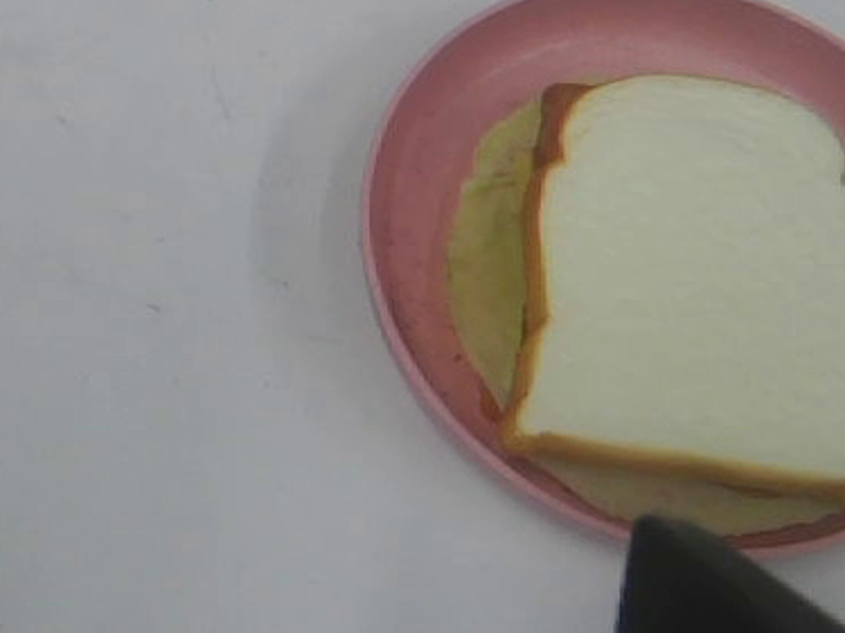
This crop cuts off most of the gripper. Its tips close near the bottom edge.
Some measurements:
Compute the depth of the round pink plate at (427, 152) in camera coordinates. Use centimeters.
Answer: 38.8
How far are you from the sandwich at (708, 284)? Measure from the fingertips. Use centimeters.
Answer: 25.0
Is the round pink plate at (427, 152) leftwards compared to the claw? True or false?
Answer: false
